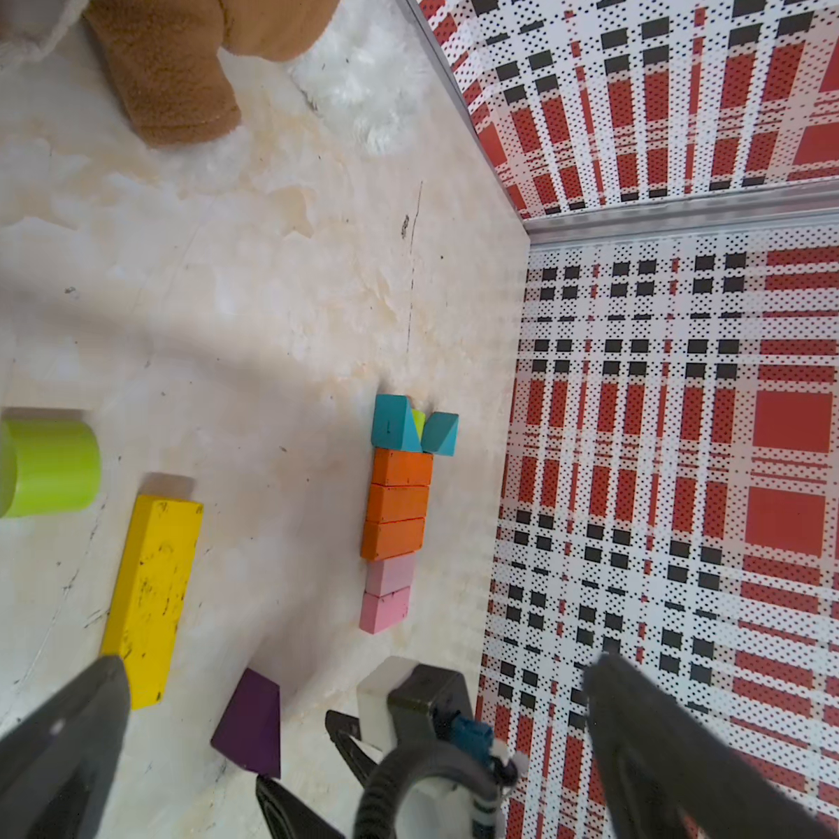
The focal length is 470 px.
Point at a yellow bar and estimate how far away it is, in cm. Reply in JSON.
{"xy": [164, 522], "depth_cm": 21.8}
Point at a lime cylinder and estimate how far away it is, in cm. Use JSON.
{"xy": [48, 479], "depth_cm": 17.3}
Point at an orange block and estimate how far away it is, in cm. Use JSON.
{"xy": [398, 467], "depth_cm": 40.2}
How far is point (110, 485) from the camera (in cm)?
20.9
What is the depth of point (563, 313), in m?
0.730
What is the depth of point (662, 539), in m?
0.627
